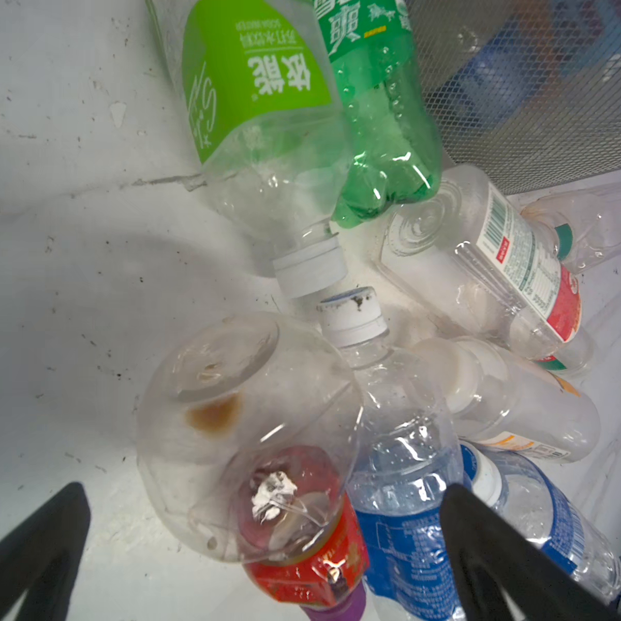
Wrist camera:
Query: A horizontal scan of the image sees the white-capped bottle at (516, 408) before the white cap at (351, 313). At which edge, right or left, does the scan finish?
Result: left
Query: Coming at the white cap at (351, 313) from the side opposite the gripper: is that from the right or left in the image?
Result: right
